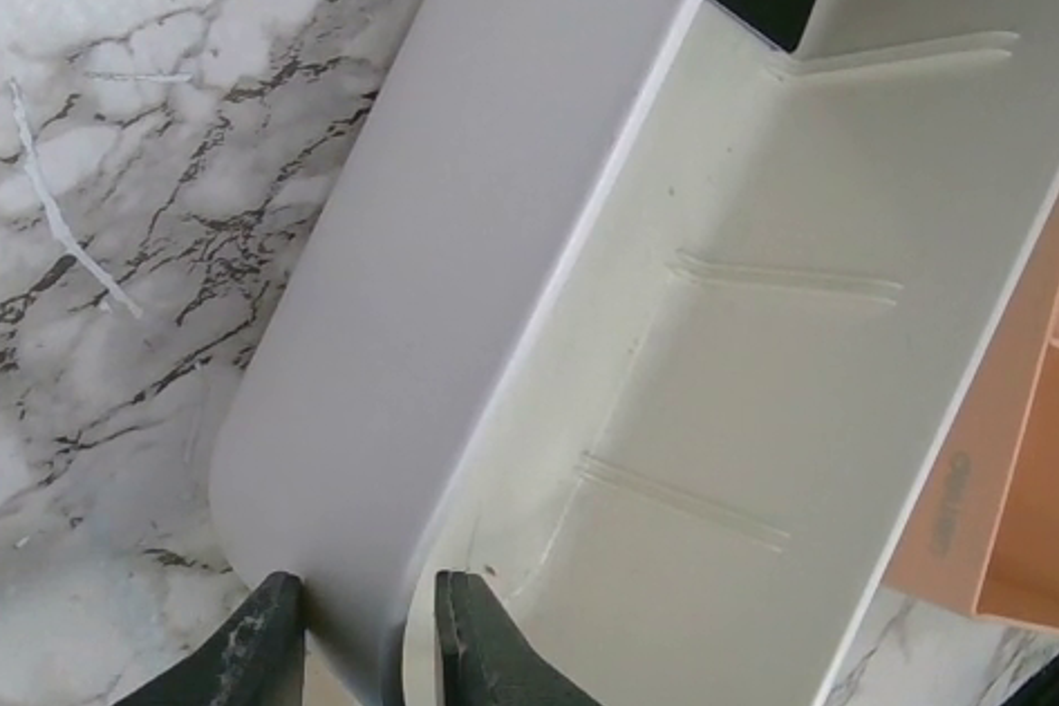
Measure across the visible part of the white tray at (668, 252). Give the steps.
Real size ~ 12.0 cm
Edge pixels: (358, 142), (950, 416)
Size in pixels = sqrt((950 - 358)**2 + (416 - 142)**2) = 652 px
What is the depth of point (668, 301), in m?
0.239
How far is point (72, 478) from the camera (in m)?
0.177
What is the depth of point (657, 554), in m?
0.217
